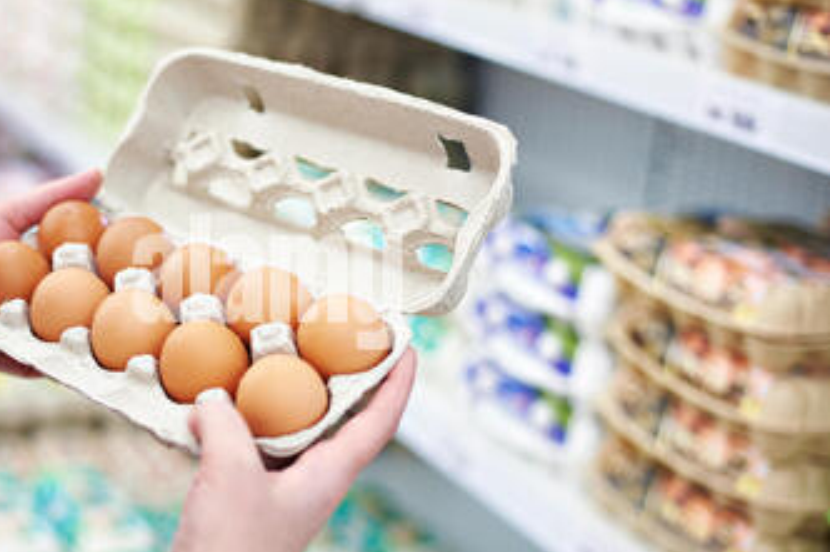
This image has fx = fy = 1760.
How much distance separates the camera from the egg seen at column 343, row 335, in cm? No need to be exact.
84

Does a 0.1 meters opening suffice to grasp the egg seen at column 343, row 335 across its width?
yes

